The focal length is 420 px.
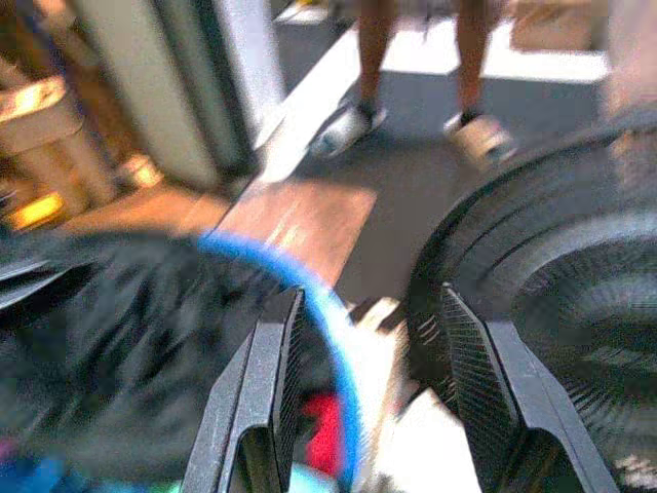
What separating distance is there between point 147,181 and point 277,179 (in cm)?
42.7

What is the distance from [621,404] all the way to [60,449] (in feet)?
1.24

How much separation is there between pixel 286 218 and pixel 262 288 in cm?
81.3

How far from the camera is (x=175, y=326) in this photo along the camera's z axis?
266 millimetres

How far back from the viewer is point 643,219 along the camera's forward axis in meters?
0.26

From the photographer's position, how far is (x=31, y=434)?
199 mm

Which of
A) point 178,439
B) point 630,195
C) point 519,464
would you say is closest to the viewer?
point 519,464

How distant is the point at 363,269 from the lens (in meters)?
0.96

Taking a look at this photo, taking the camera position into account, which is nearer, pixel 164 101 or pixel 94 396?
pixel 94 396

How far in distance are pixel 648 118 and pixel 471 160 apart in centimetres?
101.4

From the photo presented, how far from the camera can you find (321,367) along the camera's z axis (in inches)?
10.42

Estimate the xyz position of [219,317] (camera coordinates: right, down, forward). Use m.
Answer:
(-0.073, 0.051, 0.288)

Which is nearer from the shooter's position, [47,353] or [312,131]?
[47,353]

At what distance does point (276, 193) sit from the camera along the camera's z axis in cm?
117.6

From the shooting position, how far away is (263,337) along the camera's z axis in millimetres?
84

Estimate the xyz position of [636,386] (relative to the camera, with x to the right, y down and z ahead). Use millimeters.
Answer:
(228, 104, 304)

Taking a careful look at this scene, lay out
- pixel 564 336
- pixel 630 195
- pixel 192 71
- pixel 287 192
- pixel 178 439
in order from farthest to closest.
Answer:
pixel 287 192 → pixel 192 71 → pixel 564 336 → pixel 630 195 → pixel 178 439

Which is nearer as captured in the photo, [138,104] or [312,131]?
[138,104]

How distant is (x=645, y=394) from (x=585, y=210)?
0.15m

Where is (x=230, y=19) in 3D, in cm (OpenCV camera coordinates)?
(-22.8, -54.2, 99.7)

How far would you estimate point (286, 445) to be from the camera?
78mm

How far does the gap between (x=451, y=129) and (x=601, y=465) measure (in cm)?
131.4

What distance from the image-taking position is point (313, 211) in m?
1.11
